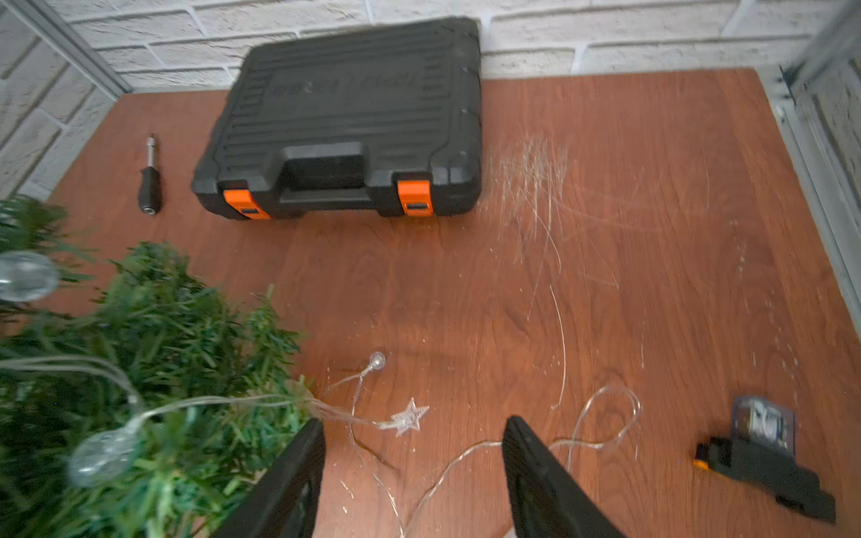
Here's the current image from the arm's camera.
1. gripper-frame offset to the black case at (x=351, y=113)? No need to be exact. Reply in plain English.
Looks like 84 mm to the left, 77 mm up and 356 mm forward.
